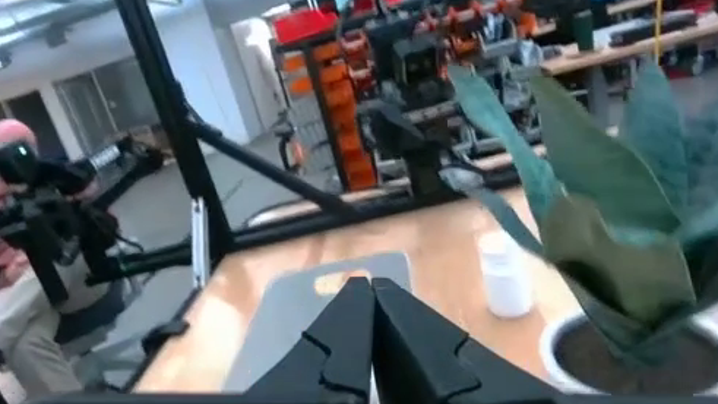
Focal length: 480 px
Input: From the spot at pixel (47,366), how far is the spot at pixel (575,110) (inches)? Answer in JSON.
Output: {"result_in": 69.4}
Input: Would you say the spot at pixel (508,325) sits under 7.7 inches away from the camera? Answer in JSON.
Output: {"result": false}
Input: Tell me how far into the scene the spot at pixel (168,123) sits, measured from the camera. In inches, please. Answer in JSON.
Output: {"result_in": 29.0}
Input: Determine the distance from the spot at pixel (168,123) to the spot at pixel (316,120). In inches, please. Answer in JSON.
Output: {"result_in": 87.3}
Input: Is the spot at pixel (47,366) in excess of 35 inches from the lens? Answer in JSON.
Output: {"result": true}
Input: Does the spot at pixel (575,110) sit beyond the 10 inches mark from the camera? Answer in JSON.
Output: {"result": false}
Input: Is the spot at pixel (316,120) less than 90 inches from the camera? Answer in JSON.
Output: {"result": false}
Input: Please estimate how far the spot at pixel (702,9) lies from the spot at pixel (508,325). In inches, please. Answer in JSON.
Output: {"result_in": 103.7}
